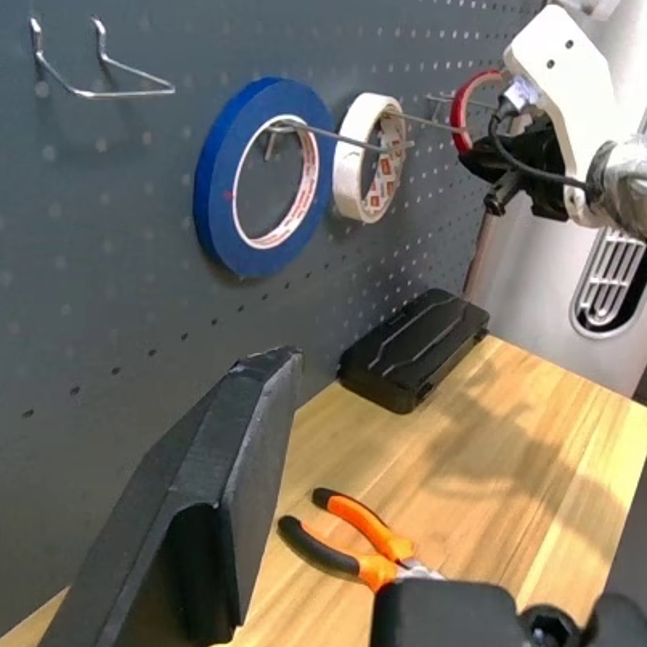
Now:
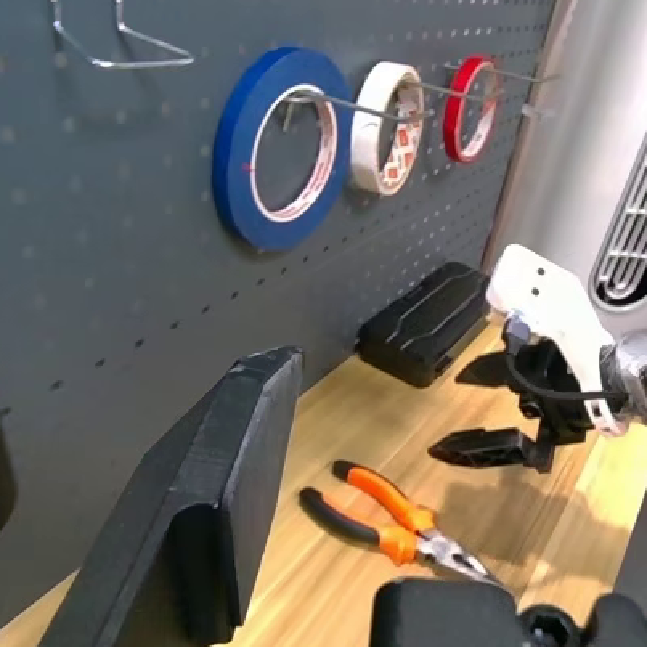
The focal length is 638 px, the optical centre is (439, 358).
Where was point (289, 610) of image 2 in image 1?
[266, 642]
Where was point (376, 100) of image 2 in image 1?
[358, 130]
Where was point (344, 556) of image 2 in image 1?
[323, 585]
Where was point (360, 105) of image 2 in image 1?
[342, 135]
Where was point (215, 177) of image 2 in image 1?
[197, 205]
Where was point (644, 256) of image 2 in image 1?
[624, 283]
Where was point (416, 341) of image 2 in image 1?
[398, 367]
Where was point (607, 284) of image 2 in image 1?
[588, 311]
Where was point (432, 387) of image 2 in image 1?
[413, 414]
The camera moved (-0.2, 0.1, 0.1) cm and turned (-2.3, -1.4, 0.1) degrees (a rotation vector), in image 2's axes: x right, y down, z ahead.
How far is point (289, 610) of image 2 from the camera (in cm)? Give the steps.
In image 1: (266, 642)
Lens distortion: small
With the camera's turn undone = (266, 642) rotated by (2.3, 1.4, -0.1) degrees = (286, 610)
Disparity in x = 286 - 289 = -3 px, too small to triangulate
Depth ~ 38.3 cm
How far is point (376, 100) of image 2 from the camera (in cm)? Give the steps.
In image 1: (358, 130)
Lens distortion: small
With the camera's turn undone = (358, 130) rotated by (2.3, 1.4, -0.1) degrees = (372, 102)
Disparity in x = 372 - 376 = -4 px, too small to triangulate
Depth ~ 39.6 cm
